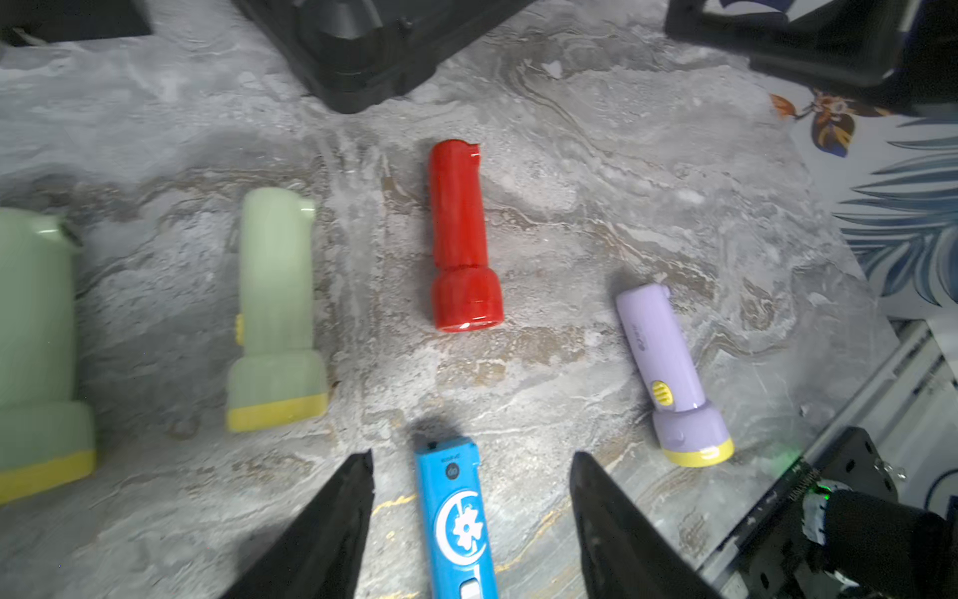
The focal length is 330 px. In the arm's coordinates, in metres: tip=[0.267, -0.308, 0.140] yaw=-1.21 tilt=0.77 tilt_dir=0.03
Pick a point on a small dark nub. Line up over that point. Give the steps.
Small dark nub: pixel (453, 470)
Where the gripper would land: (411, 419)
Gap right in the image ≈ 0.021 m
Gap up in the image ≈ -0.024 m
Image right, in the arm's axes = (cos(yaw), sin(yaw)) = (cos(-1.21), sin(-1.21)) = (0.353, -0.936)
Image up, in the arm's axes = (-sin(yaw), cos(yaw)) = (0.936, 0.353)
Move = gap right × image right + gap up × image up = 0.021 × (0.353, -0.936) + (-0.024) × (0.936, 0.353) = (-0.015, -0.028) m
Goal = tip + move = (0.267, -0.308) + (-0.015, -0.028) = (0.252, -0.336) m
Length of the move = √((-0.015)² + (-0.028)²) = 0.032 m
Lined up before moving (within 0.02 m)? 0.032 ≥ 0.02, so no
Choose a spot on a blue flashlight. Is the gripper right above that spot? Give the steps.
Blue flashlight: pixel (456, 519)
Where the gripper would land: (411, 419)
Gap right in the image ≈ 0.022 m
Gap up in the image ≈ -0.046 m
Image right, in the arm's axes = (cos(yaw), sin(yaw)) = (cos(-1.21), sin(-1.21)) = (0.353, -0.936)
Image up, in the arm's axes = (-sin(yaw), cos(yaw)) = (0.936, 0.353)
Move = gap right × image right + gap up × image up = 0.022 × (0.353, -0.936) + (-0.046) × (0.936, 0.353) = (-0.035, -0.037) m
Goal = tip + move = (0.267, -0.308) + (-0.035, -0.037) = (0.232, -0.345) m
Length of the move = √((-0.035)² + (-0.037)²) = 0.051 m
Lined up (within 0.02 m)? 0.051 ≥ 0.02, so no
